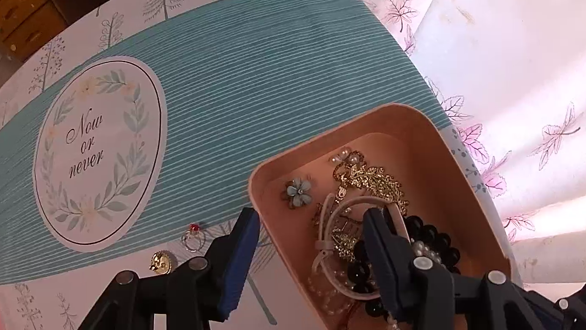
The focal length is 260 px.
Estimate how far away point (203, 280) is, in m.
0.070
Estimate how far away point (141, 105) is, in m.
0.203
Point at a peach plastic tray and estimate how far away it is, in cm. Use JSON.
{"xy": [467, 181], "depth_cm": 15.3}
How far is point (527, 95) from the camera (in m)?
0.237
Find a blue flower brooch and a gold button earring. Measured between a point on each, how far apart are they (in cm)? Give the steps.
Blue flower brooch: at (296, 193), depth ≈ 17.3 cm
Gold button earring: at (161, 262), depth ≈ 15.9 cm
Difference in the image plane ≈ 11.9 cm
Depth difference = 17.3 - 15.9 = 1.4 cm
Distance = sqrt(difference in the image plane^2 + depth difference^2) = sqrt(11.9^2 + 1.4^2) = 12.0 cm
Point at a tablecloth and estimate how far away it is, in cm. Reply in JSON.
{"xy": [234, 67], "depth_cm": 22.2}
